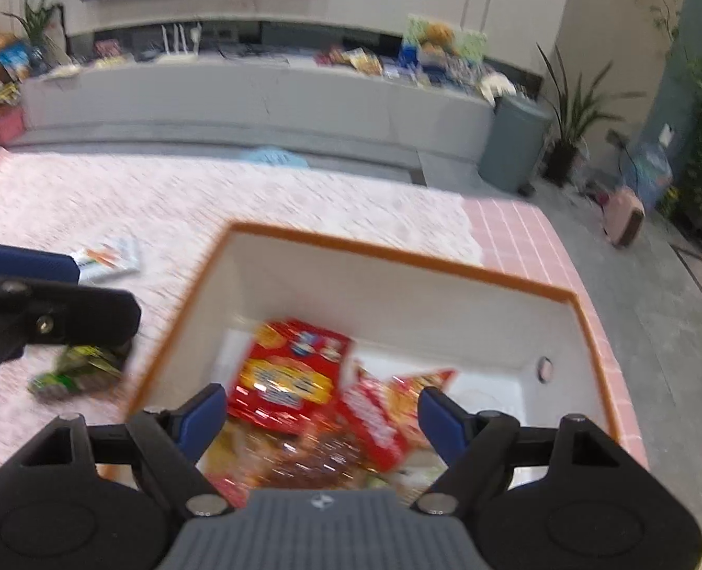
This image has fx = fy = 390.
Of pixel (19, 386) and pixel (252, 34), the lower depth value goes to pixel (19, 386).
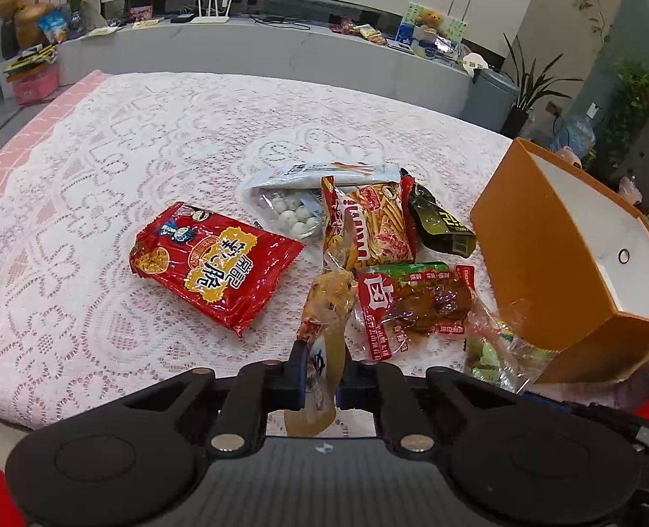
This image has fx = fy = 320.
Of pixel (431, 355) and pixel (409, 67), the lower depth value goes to pixel (431, 355).
